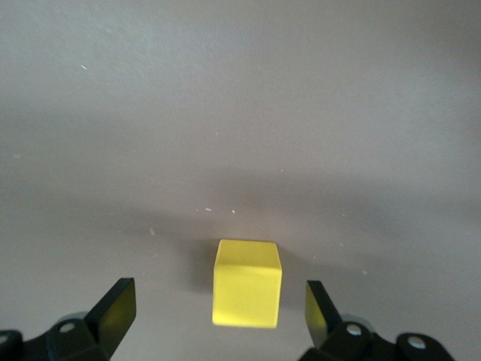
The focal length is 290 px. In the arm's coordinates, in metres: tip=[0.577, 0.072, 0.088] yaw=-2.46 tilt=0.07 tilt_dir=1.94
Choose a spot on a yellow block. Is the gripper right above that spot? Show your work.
Yellow block: at (247, 283)
Going straight down, the gripper lands at: (231, 231)
Gap right in the image ≈ 0.014 m
Gap up in the image ≈ -0.021 m
Image right, in the arm's axes = (cos(yaw), sin(yaw)) = (cos(-2.46), sin(-2.46)) = (-0.777, -0.630)
Image up, in the arm's axes = (-sin(yaw), cos(yaw)) = (0.630, -0.777)
Move = gap right · image right + gap up · image up = 0.014 · (-0.777, -0.630) + (-0.021) · (0.630, -0.777) = (-0.024, 0.007) m
New position = tip + move = (0.577, 0.072) + (-0.024, 0.007) = (0.553, 0.079) m
Length of the move = √((-0.024)² + 0.007²) = 0.025 m
Lined up (within 0.02 m)? 0.025 ≥ 0.02, so no
